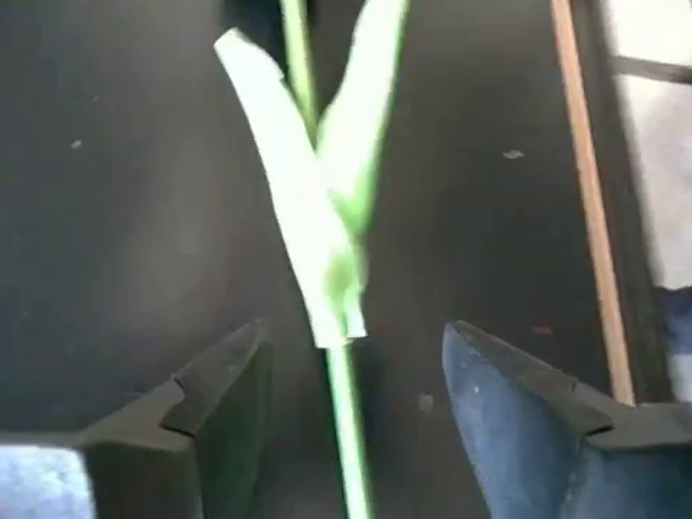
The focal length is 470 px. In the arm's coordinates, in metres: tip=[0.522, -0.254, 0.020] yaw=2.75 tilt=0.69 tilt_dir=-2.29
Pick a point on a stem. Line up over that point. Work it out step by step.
Stem: at (346, 411)
Where the gripper would land: (342, 353)
Error right in the picture ≈ 0.001 m
Error up in the picture ≈ -0.015 m
Picture right, in the arm's axes = (cos(yaw), sin(yaw)) = (cos(2.75), sin(2.75)) = (-0.924, 0.382)
Picture up, in the arm's axes = (-sin(yaw), cos(yaw)) = (-0.382, -0.924)
Move = error right · picture right + error up · picture up = 0.001 · (-0.924, 0.382) + (-0.015) · (-0.382, -0.924) = (0.005, 0.014) m
Target = tip + move = (0.522, -0.254) + (0.005, 0.014) = (0.527, -0.240) m
Distance to move = √(0.005² + 0.014²) = 0.015 m
Lined up before moving (within 0.02 m)? 0.015 < 0.02, so yes
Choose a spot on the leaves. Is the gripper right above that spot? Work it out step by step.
Leaves: at (326, 216)
Where the gripper would land: (342, 353)
Error right in the picture ≈ -0.007 m
Error up in the picture ≈ 0.036 m
Picture right, in the arm's axes = (cos(yaw), sin(yaw)) = (cos(2.75), sin(2.75)) = (-0.924, 0.382)
Picture up, in the arm's axes = (-sin(yaw), cos(yaw)) = (-0.382, -0.924)
Move = error right · picture right + error up · picture up = -0.007 · (-0.924, 0.382) + 0.036 · (-0.382, -0.924) = (-0.007, -0.036) m
Target = tip + move = (0.522, -0.254) + (-0.007, -0.036) = (0.515, -0.290) m
Distance to move = √((-0.007)² + (-0.036)²) = 0.037 m
Lined up (within 0.02 m)? 0.037 ≥ 0.02, so no
